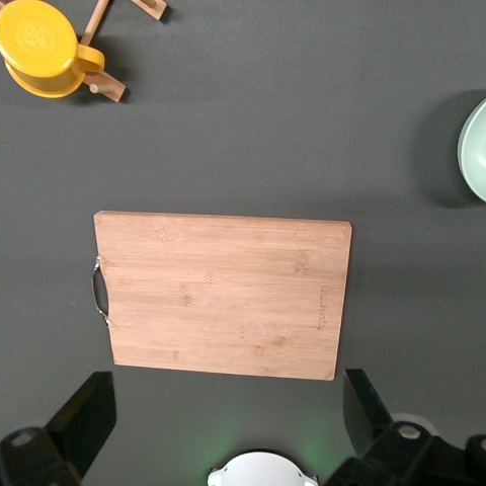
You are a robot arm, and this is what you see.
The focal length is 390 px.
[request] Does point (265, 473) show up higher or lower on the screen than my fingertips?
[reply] Lower.
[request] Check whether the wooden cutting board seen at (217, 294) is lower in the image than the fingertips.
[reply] No.
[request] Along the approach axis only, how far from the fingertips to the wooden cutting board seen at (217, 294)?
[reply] 36.7 centimetres.
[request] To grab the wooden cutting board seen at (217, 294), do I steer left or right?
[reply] Left.
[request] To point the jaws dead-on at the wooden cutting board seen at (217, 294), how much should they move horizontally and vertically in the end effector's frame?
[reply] Left 4.2 centimetres; down 3.3 centimetres.
